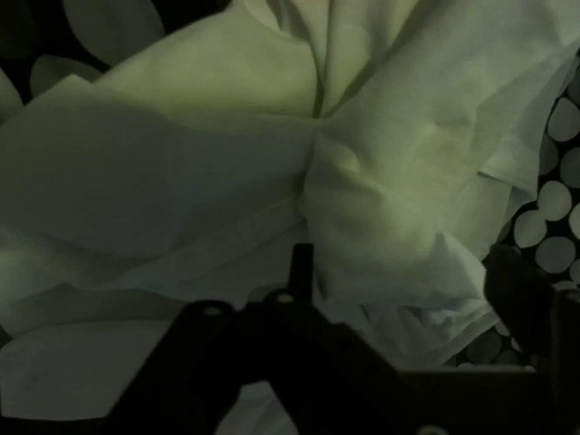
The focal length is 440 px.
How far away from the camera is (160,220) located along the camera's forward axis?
6.39 inches

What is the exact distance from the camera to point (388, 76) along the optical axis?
159mm

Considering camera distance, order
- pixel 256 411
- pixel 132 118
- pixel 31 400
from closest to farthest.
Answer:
pixel 132 118, pixel 31 400, pixel 256 411

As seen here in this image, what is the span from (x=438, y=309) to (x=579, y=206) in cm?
18.2

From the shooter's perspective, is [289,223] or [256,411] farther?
[256,411]

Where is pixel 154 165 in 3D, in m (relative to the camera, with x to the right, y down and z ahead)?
(-0.046, -0.018, 0.153)

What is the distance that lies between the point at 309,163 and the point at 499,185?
153 millimetres

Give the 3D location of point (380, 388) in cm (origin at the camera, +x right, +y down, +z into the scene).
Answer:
(1.6, 3.1, 7.8)

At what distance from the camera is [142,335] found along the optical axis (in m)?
0.202

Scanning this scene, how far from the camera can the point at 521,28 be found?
5.94 inches

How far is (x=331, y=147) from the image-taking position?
0.171 metres

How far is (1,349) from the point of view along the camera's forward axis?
196 millimetres

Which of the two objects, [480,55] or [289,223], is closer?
[480,55]

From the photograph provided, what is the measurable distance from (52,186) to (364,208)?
0.111 metres

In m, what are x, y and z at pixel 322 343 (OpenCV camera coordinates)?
(0.007, 0.027, 0.094)

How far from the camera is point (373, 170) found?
17.3cm

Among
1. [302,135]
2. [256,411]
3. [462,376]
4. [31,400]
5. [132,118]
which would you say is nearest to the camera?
[462,376]

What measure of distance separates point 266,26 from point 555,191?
0.247 meters

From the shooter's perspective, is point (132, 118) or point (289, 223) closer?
point (132, 118)

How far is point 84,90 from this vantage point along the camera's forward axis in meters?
0.153

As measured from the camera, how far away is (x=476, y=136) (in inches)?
7.64

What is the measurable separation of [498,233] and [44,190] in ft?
0.900

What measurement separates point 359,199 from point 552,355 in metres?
0.095
